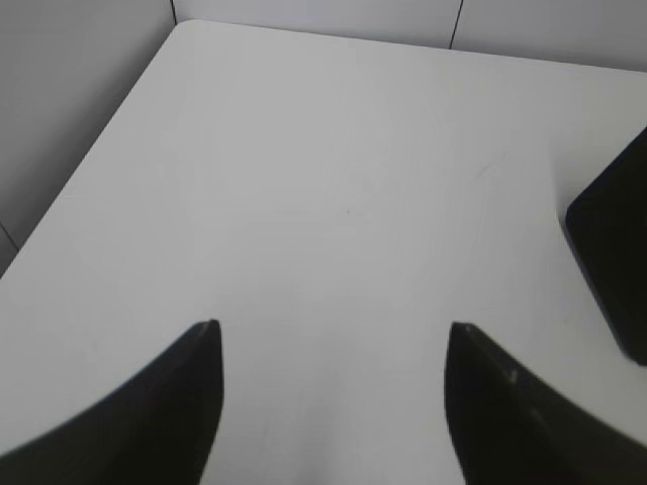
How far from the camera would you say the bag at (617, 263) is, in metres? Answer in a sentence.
Seen from the camera, the bag at (617, 263) lies at a depth of 0.363 metres.

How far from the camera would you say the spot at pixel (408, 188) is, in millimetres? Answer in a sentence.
The spot at pixel (408, 188) is at a depth of 436 millimetres.

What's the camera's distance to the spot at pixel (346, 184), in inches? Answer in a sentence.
In camera coordinates, the spot at pixel (346, 184) has a depth of 17.1 inches.

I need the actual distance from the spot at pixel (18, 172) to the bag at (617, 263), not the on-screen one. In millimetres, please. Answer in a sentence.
Taking depth into account, the spot at pixel (18, 172) and the bag at (617, 263) are 463 millimetres apart.

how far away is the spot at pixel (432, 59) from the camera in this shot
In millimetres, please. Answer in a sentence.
The estimated depth of the spot at pixel (432, 59) from the camera is 595 millimetres.

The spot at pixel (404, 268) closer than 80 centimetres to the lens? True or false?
True.

